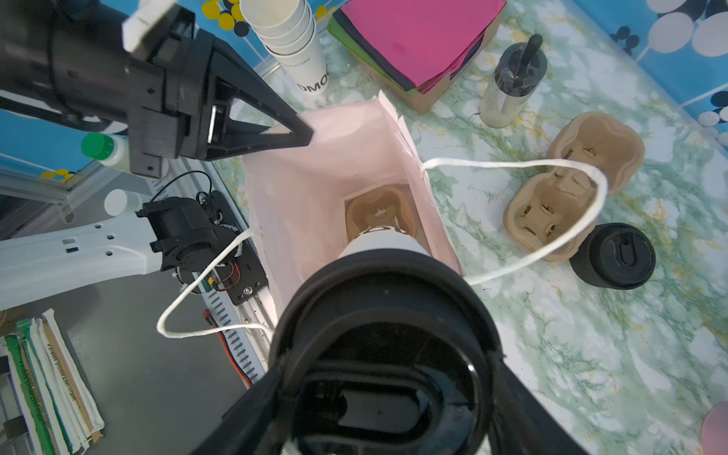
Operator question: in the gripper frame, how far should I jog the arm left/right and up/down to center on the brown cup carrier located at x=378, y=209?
You'd move 0.5 centimeters left and 9.1 centimeters down.

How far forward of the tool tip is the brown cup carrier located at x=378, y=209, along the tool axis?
About 33.3 centimeters along the axis.

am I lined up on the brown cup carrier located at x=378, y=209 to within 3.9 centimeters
No

